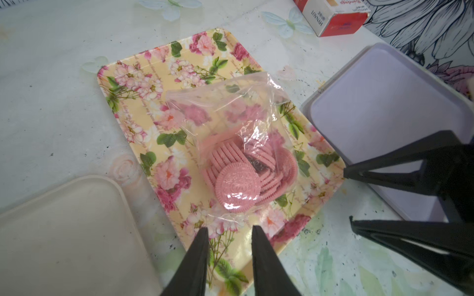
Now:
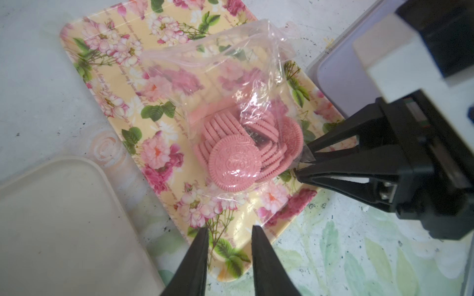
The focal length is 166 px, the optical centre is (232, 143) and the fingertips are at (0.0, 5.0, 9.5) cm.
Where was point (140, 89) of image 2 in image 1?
[157, 120]
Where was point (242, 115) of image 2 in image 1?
[245, 146]
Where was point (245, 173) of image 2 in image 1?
[247, 196]
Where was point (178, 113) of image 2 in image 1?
[188, 141]
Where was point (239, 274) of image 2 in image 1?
[237, 294]
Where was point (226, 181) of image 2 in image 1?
[230, 203]
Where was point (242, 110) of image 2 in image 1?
[245, 142]
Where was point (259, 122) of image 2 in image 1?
[259, 152]
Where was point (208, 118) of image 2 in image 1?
[215, 146]
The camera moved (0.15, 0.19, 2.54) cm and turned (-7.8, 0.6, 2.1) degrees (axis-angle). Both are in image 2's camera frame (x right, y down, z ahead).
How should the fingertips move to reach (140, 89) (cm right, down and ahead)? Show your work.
Match in image 1: (157, 120)
Lens distortion: small
Corrected for the turn = (157, 120) rotated by (7.8, -0.6, -2.1) degrees = (152, 99)
Parallax in x = 152 − 140 = 12 px
Pixels from centre = 152 − 232 = -80 px
Depth = (focal length × move right − pixels from centre × move ahead) / parallax = (166 × 0.15 − (-80) × 2.54) / 12 = (24.9 − (-203.2)) / 12 = 228.1 / 12 = 19.0 cm
Right of the camera ≈ -10.5 cm
Down from the camera ≈ -5.7 cm
Offset = (right, down, depth) − fingertips = (-10.5, -5.7, 19.0) − (0.0, 5.0, 9.5) = (-10.5, -10.7, 9.5) cm
Is that point where the fingertips would close? no
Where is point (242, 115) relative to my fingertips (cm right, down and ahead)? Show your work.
Match in image 1: (245, 146)
Lens distortion: small
Corrected for the turn = (245, 146) rotated by (7.8, -0.6, -2.1) degrees = (243, 123)
Parallax in y = 123 − 115 = 8 px, too small to triangulate
Depth by eye ≈ 15.2 cm
Right of the camera ≈ 0.9 cm
Down from the camera ≈ -2.3 cm
Offset = (right, down, depth) − fingertips = (0.9, -2.3, 15.2) − (0.0, 5.0, 9.5) = (0.9, -7.3, 5.7) cm
Is that point where the fingertips would close? no
